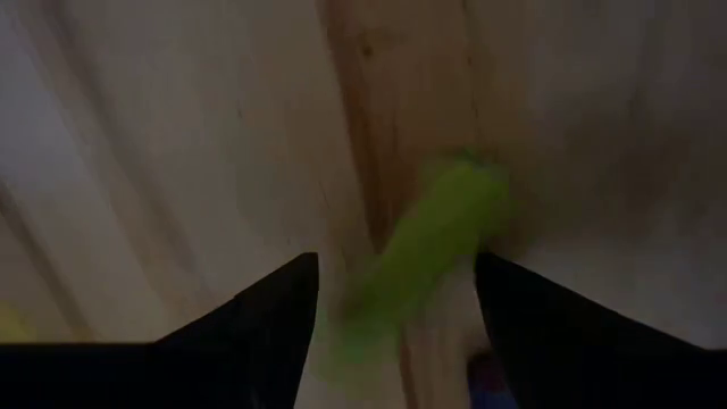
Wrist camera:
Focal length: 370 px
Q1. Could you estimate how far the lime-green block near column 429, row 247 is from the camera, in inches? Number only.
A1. 4.3

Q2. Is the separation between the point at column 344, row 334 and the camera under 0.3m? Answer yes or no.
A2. Yes

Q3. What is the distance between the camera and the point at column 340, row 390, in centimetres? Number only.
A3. 14.7

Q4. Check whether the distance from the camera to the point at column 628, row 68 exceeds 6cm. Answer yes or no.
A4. Yes

